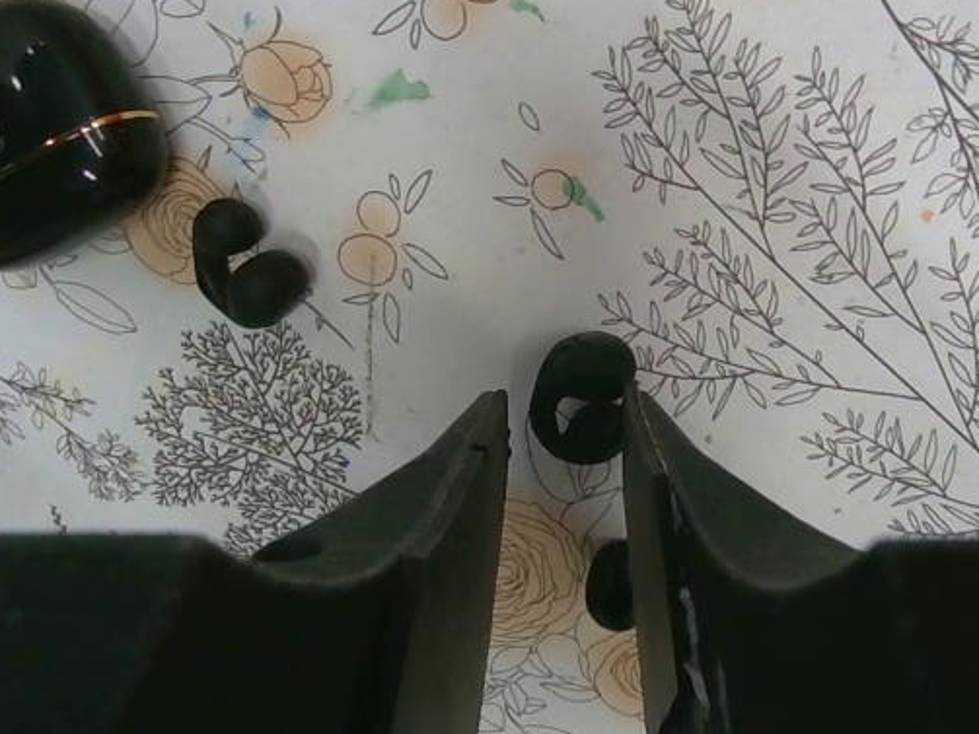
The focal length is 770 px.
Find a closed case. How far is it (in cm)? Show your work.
Position in the image: (36, 127)
Endpoints: (59, 2), (59, 244)
Apparent span = 244 - 2 = 242 px
Real span ~ 4.5 cm
Distance from the camera = focal length * real span / apparent span = 770 * 4.5 / 242 = 14.3 cm
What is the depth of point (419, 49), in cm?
14.8
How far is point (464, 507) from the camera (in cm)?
9.0
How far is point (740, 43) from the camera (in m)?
0.14
